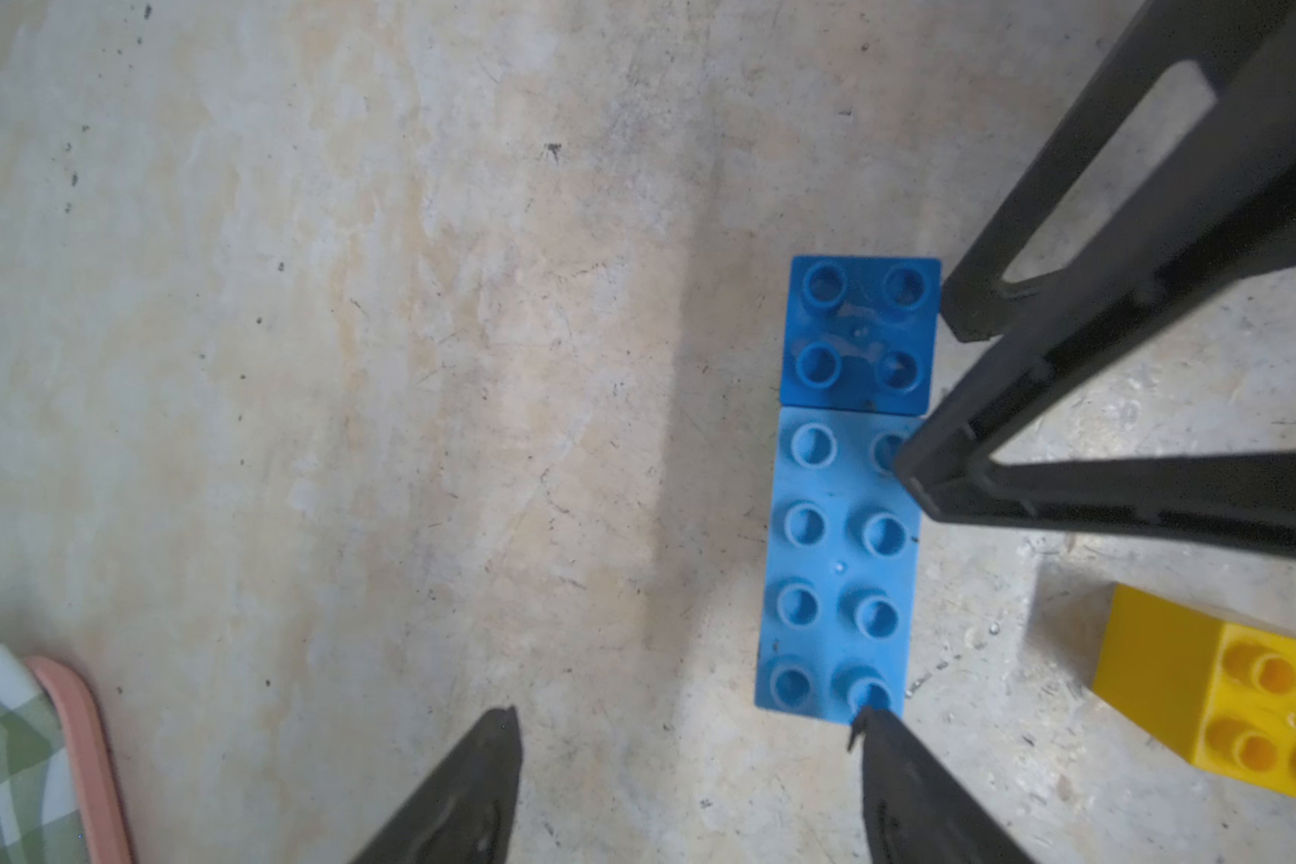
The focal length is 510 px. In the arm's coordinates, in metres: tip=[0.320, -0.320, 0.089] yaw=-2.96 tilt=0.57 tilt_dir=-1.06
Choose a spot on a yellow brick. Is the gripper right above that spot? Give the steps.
Yellow brick: at (1265, 707)
Where the gripper would land: (719, 615)
Offset right in the picture ≈ 0.123 m
Offset up in the picture ≈ -0.004 m
Picture right, in the arm's axes = (cos(yaw), sin(yaw)) = (cos(-2.96), sin(-2.96)) = (-0.984, -0.181)
Picture up, in the arm's axes = (-sin(yaw), cos(yaw)) = (0.181, -0.984)
Move = offset right × picture right + offset up × picture up = 0.123 × (-0.984, -0.181) + (-0.004) × (0.181, -0.984) = (-0.122, -0.018) m
Goal = tip + move = (0.320, -0.320) + (-0.122, -0.018) = (0.198, -0.338) m
Length of the move = √((-0.122)² + (-0.018)²) = 0.123 m
Lined up (within 0.02 m)? 0.123 ≥ 0.02, so no
